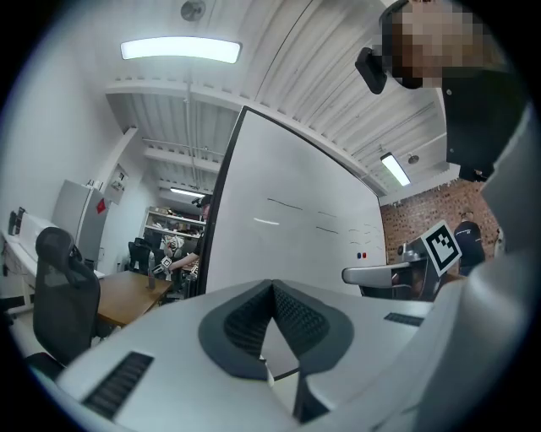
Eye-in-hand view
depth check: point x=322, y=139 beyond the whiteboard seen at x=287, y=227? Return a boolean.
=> true
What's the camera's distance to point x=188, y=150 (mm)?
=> 2189 mm
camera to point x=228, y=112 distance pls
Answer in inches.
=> 58.7 in
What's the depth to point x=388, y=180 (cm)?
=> 252.7 cm
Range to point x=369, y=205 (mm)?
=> 784 mm
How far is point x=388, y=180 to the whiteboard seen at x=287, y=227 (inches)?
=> 148.6 in
